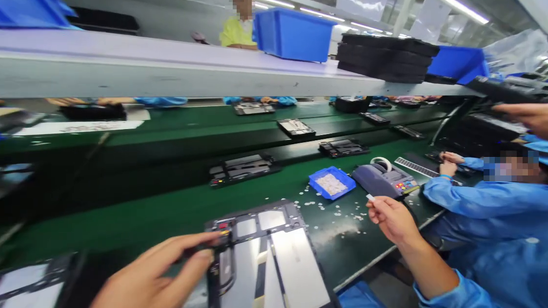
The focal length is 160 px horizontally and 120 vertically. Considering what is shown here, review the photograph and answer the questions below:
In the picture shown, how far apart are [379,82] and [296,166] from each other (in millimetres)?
491

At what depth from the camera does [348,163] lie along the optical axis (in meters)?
0.67

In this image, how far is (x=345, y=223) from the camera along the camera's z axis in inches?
16.99

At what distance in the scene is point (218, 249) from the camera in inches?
11.23

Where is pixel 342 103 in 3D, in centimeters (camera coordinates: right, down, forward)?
(56.0, -57.3, 121.9)

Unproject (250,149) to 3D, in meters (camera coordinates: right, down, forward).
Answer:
(-0.100, -0.025, 0.800)

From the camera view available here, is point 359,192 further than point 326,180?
No

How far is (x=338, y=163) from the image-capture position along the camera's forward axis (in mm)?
683

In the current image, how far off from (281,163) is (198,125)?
586 mm

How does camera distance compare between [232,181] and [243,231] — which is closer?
[243,231]

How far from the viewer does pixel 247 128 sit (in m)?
0.97

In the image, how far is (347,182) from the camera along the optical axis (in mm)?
533

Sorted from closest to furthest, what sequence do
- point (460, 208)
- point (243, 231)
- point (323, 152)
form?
point (243, 231), point (460, 208), point (323, 152)

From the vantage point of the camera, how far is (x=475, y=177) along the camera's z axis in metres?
0.51

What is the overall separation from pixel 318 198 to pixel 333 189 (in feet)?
0.24

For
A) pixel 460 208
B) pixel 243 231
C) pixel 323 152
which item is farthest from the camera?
pixel 323 152

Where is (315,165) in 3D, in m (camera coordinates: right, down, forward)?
(0.182, 0.069, 0.677)

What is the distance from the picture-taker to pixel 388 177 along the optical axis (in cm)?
42.5

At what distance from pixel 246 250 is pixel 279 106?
1253 millimetres

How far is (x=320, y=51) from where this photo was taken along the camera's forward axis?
1.831ft

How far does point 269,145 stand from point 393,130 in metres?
0.92

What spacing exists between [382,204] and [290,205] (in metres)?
0.20
